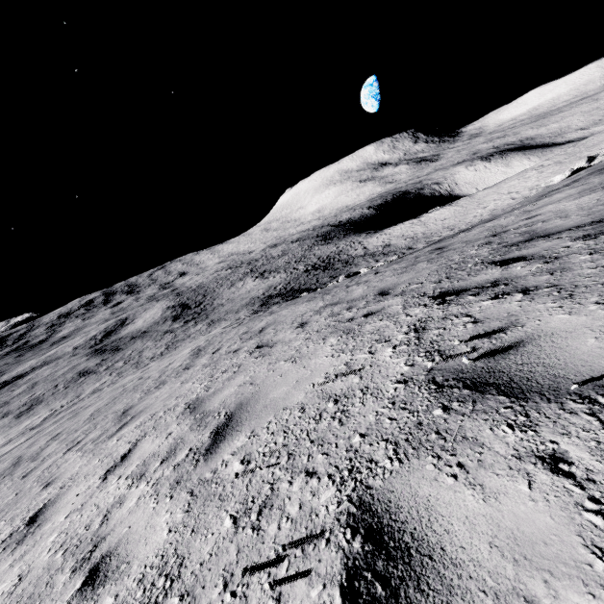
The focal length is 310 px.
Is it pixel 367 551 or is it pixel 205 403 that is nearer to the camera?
pixel 367 551

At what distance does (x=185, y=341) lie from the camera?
3339 cm

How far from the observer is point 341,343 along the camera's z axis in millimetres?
4125

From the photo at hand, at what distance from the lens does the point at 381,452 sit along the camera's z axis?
5.58ft

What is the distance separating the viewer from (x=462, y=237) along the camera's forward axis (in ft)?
31.5

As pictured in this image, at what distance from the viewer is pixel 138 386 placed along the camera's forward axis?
11.2m

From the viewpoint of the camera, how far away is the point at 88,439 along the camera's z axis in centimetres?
691

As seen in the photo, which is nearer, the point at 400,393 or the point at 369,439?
the point at 369,439

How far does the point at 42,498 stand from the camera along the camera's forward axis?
442 centimetres

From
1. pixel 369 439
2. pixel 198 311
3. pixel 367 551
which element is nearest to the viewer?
pixel 367 551

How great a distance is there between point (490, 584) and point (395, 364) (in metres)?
1.80

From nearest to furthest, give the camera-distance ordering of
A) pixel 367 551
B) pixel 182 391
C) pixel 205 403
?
pixel 367 551, pixel 205 403, pixel 182 391

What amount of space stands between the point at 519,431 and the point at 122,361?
44.9 m

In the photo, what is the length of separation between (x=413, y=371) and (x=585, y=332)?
1.06 meters

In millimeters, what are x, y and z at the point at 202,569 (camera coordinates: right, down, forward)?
(-501, 1350, 1562)

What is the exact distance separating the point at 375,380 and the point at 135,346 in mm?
50525

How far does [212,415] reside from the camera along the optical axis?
3.96 meters

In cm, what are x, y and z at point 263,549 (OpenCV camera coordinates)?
(-19, 119, 148)

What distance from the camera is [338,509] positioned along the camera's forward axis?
58.4 inches

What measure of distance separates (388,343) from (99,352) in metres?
61.1

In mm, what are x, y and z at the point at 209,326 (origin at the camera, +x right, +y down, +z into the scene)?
(-11392, 3033, 37940)

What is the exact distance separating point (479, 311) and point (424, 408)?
1465mm
